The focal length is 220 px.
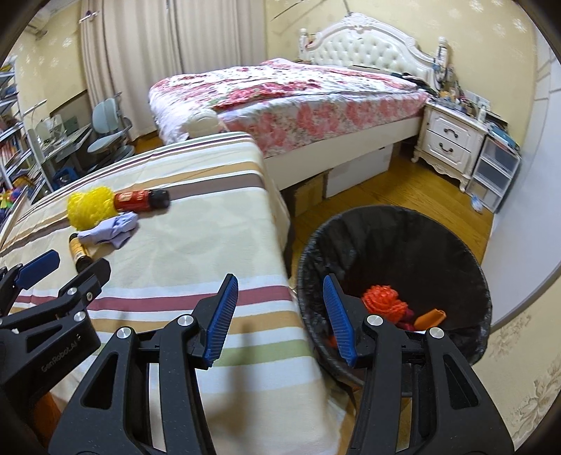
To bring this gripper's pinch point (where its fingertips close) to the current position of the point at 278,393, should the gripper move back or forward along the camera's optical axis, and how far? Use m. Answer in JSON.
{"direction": "back", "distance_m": 0.034}

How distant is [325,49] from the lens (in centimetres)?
185.2

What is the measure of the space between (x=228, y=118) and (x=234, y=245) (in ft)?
1.70

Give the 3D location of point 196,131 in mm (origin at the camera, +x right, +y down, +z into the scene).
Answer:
(-220, -246, 491)

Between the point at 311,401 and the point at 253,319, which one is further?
the point at 253,319

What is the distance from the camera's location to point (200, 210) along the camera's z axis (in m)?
0.20

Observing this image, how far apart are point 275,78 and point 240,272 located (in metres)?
1.02

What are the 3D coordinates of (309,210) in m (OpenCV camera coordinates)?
(0.148, -0.082, 1.117)

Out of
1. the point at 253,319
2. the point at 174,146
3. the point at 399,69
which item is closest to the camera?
the point at 253,319

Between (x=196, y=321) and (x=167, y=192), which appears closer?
(x=196, y=321)

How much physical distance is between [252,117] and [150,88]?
2.35 meters

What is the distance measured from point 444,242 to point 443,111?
1468 millimetres

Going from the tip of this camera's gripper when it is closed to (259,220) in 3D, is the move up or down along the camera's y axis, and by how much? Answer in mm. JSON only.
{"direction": "up", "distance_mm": 42}

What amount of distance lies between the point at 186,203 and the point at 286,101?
0.59m

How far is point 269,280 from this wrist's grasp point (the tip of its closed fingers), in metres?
0.02

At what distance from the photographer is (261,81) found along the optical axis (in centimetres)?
79.6

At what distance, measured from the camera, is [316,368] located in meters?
0.11

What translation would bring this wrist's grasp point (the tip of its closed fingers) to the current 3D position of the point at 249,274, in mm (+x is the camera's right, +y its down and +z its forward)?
(-24, -1, 25)

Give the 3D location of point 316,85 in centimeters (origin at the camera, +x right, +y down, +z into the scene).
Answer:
(14.8, -58.5, 75.5)

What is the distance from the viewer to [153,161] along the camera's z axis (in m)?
0.30

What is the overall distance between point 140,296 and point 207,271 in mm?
60

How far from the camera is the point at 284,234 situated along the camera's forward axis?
0.41 metres

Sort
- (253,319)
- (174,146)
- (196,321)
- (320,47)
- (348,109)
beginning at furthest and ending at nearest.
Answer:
1. (320,47)
2. (348,109)
3. (174,146)
4. (253,319)
5. (196,321)

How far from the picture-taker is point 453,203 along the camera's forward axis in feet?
3.70

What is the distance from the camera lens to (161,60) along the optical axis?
1.68 m

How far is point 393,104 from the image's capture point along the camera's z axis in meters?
0.95

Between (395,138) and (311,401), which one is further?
(395,138)
